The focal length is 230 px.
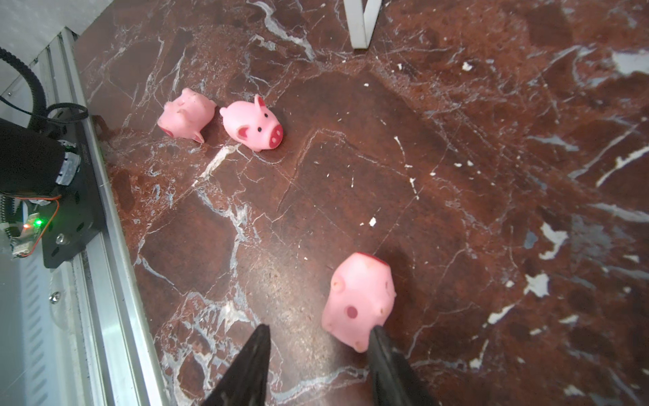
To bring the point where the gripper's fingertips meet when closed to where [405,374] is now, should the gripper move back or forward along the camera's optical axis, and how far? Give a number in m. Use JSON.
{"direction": "back", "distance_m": 0.027}

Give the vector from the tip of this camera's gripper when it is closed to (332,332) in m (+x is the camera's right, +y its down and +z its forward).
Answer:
(0.009, 0.009, 0.019)

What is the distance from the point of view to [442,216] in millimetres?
132

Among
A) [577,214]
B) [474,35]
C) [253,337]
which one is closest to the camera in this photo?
[253,337]

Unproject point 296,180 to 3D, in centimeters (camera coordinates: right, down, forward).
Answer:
(-1.5, -1.7, 16.9)

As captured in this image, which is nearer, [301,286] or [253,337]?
[253,337]

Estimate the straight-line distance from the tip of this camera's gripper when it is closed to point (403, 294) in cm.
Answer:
6.0

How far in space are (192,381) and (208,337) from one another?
27mm

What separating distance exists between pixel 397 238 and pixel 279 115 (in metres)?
0.13

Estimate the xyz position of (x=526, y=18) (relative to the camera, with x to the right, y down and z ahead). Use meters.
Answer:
(0.134, -0.111, 0.146)

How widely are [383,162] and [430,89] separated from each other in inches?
2.24

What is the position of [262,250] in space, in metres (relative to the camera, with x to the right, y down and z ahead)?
(-0.038, 0.031, 0.163)

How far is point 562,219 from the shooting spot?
4.50 inches

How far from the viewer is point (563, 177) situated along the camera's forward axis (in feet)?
0.39

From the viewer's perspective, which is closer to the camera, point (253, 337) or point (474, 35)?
point (253, 337)

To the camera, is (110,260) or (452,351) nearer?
(452,351)

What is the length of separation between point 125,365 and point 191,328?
0.210 feet

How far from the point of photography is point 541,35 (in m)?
0.14

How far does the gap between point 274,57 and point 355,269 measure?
194 millimetres

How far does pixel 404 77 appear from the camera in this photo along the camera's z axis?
16.3cm

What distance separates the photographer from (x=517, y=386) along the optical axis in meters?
0.10

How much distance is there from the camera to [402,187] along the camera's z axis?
0.471ft

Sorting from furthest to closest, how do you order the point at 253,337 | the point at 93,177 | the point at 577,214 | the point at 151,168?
the point at 93,177, the point at 151,168, the point at 577,214, the point at 253,337

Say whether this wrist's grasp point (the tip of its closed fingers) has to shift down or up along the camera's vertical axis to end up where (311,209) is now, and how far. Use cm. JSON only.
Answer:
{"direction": "up", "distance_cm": 4.7}

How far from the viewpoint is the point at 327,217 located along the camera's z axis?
154 mm

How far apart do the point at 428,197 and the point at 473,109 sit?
60 millimetres

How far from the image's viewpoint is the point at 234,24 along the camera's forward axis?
0.800 feet
